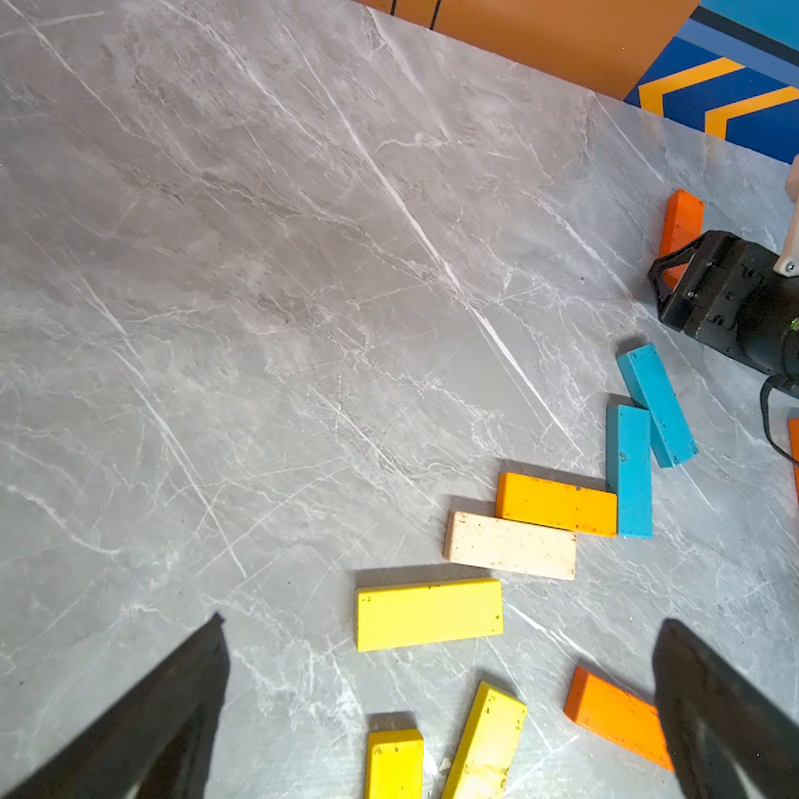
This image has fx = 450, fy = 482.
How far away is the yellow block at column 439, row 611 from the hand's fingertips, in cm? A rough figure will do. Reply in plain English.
Measured at the fingertips, my distance to the yellow block at column 439, row 611 is 18 cm.
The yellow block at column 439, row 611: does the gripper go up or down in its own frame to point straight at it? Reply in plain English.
In the end effector's frame, the vertical direction toward the yellow block at column 439, row 611 is down.
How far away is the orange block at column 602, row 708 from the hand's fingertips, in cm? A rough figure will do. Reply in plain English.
Measured at the fingertips, my distance to the orange block at column 602, row 708 is 25 cm.
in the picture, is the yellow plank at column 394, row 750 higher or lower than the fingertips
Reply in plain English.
The yellow plank at column 394, row 750 is lower in the picture.
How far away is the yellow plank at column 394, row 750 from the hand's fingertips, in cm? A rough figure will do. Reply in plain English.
Measured at the fingertips, my distance to the yellow plank at column 394, row 750 is 20 cm.
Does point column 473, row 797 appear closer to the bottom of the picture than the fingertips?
Yes.
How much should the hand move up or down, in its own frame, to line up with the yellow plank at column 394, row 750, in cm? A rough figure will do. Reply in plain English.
The gripper's vertical error to the yellow plank at column 394, row 750, expressed in its own frame, is 18 cm down.
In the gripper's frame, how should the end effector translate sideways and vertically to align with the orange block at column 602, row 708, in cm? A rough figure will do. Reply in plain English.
To center the orange block at column 602, row 708 on the tool axis, the gripper moves 10 cm right and 21 cm down.
